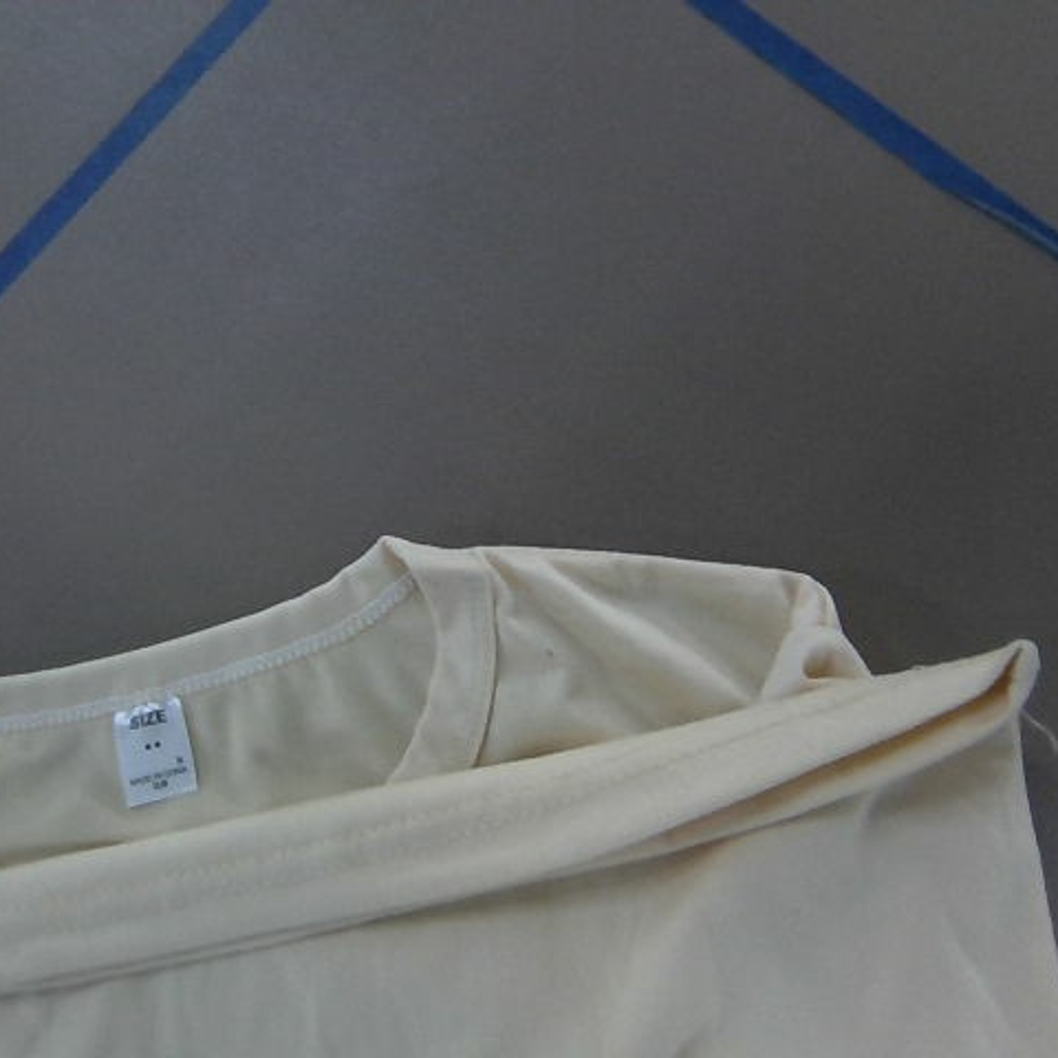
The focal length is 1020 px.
Give the depth of the small white label relative to the camera. (in millimetres) Reply in plain English. Answer: In this image, the depth of the small white label is roughly 282 mm.
Does the small white label surpass 50 mm in width? Answer: No
